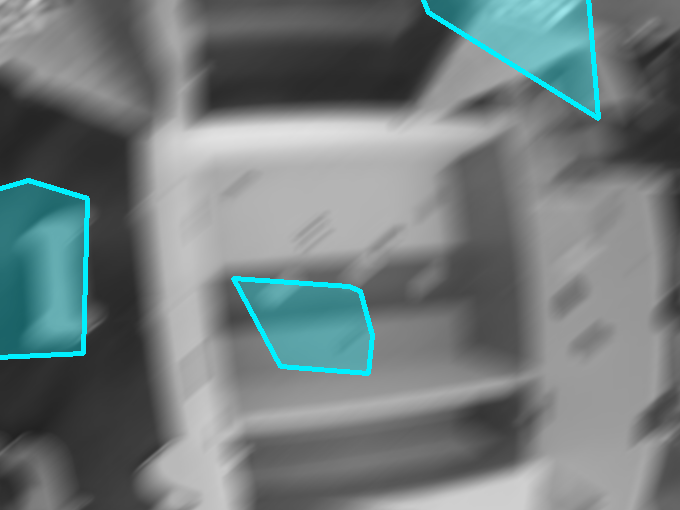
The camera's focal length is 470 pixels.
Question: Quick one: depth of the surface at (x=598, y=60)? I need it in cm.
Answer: 42.1

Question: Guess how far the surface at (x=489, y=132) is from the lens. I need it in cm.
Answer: 70.3

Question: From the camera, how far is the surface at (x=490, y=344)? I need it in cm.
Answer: 79.7

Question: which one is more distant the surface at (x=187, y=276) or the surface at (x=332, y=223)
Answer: surface at (x=332, y=223)

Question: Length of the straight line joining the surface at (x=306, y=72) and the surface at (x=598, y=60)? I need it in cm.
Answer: 60.5

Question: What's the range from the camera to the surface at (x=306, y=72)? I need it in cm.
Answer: 87.6

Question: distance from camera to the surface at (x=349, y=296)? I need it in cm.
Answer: 89.2

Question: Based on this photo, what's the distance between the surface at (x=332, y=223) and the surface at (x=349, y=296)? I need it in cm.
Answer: 16.8

